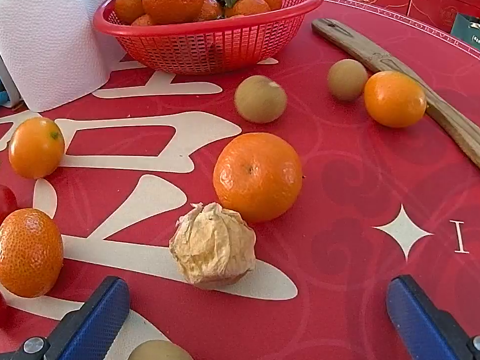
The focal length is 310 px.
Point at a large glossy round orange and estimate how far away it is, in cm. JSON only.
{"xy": [257, 177], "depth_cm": 11.1}
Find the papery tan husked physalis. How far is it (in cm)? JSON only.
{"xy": [213, 245], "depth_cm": 9.8}
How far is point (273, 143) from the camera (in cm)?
11.6
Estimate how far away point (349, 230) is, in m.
0.129
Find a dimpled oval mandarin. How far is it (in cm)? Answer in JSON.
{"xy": [28, 252], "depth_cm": 9.1}
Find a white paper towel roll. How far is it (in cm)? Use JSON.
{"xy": [41, 37], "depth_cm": 14.4}
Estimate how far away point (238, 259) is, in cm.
10.1
